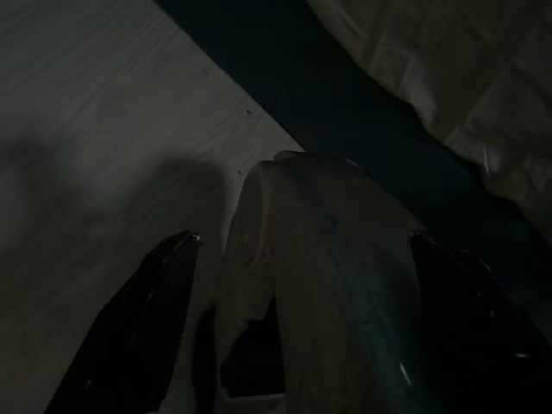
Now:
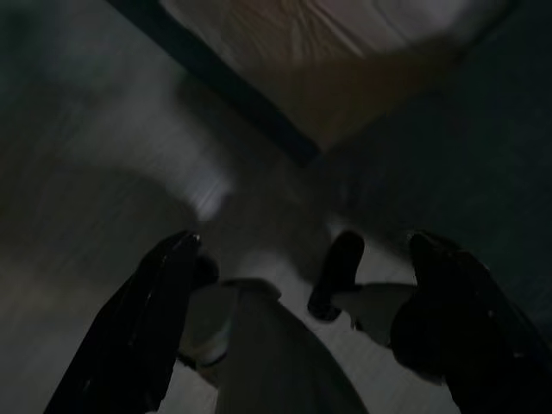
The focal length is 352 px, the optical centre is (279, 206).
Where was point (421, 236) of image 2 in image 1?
on the gripper
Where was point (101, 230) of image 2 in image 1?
[110, 245]
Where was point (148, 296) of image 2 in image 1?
on the gripper
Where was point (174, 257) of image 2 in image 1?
on the gripper
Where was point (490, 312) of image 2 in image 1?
on the gripper
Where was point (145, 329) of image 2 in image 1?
on the gripper
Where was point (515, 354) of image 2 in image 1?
on the gripper
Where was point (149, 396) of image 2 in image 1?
on the gripper
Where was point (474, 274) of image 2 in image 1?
on the gripper
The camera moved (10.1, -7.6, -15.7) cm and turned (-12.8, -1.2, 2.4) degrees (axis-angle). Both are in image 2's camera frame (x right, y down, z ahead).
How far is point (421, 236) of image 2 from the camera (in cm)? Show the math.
Match in image 1: it moves with the camera, so can't triangulate
Estimated depth ~ 10.8 cm
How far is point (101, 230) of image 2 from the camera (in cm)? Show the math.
Match in image 1: (110, 245)
Lens distortion: small
Corrected for the turn = (110, 245) rotated by (12.8, 1.2, -2.4) degrees = (119, 173)
Disparity in y = 173 - 230 = -57 px
Pixels from centre = 173 - 206 = -33 px
Depth = (focal length * move down - pixels from centre * move ahead) / disparity = (352 * (-7.6) - (-33) * (-15.7)) / (-57) = (-2675.2 - 518.1) / (-57) = -3193.3 / (-57) = 56.0 cm
